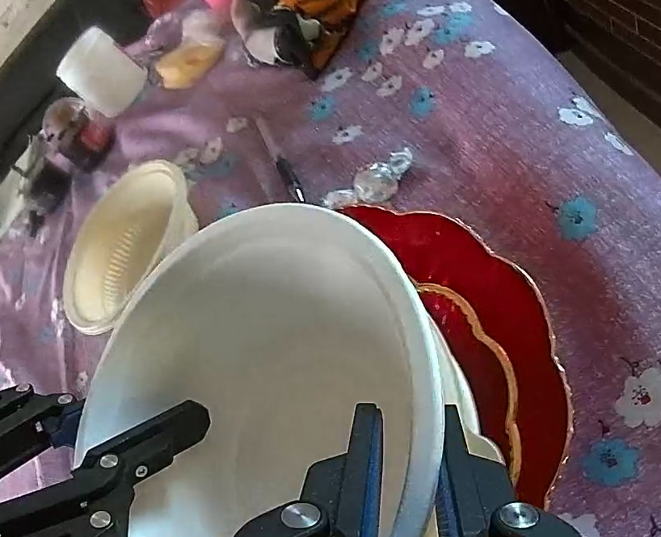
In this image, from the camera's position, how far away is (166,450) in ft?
0.55

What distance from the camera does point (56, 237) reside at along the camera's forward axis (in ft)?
1.80

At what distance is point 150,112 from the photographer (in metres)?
0.54

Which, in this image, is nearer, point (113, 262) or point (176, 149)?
point (113, 262)

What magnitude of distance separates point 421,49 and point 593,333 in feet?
0.77

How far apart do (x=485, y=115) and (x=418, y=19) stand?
0.405 feet

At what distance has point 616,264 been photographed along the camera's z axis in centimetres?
19.6

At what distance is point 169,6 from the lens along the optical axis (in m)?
1.07

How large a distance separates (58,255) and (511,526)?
1.851 feet

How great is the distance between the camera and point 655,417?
0.535ft

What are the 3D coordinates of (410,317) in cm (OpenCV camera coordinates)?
(1.8, 1.1, 10.9)

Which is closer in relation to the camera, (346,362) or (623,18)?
(346,362)

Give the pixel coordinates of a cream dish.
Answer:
(471, 418)

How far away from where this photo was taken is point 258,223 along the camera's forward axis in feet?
0.55

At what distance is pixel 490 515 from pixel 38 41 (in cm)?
186.9

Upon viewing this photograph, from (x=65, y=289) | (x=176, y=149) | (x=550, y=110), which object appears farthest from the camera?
(x=176, y=149)

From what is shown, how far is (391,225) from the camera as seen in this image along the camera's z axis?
22.9 cm

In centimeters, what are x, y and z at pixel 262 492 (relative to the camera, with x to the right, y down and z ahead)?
(-2.8, 8.5, 17.7)
